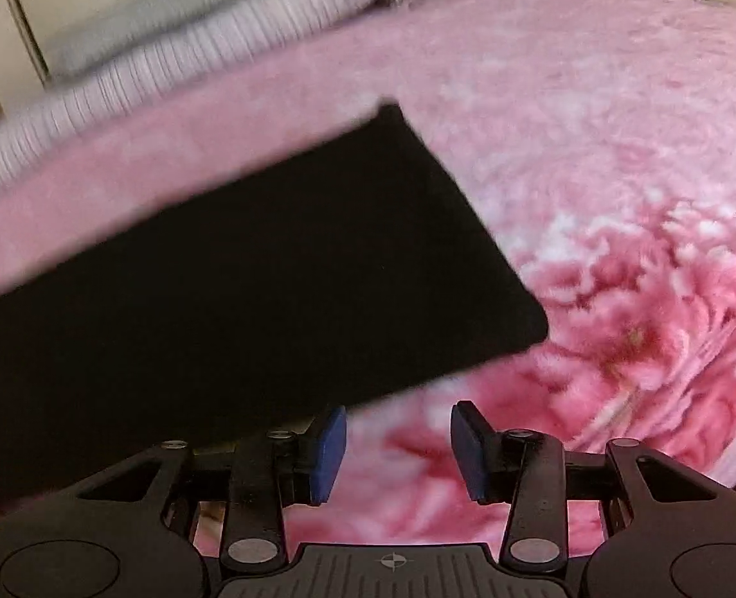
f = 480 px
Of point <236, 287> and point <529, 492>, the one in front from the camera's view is point <529, 492>.
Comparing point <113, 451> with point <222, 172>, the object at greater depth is point <222, 172>.
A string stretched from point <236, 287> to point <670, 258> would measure 236 millimetres.
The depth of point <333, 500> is 182 millimetres.
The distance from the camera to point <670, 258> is 216 millimetres.
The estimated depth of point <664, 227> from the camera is 231 millimetres.
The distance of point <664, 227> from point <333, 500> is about 224 millimetres.
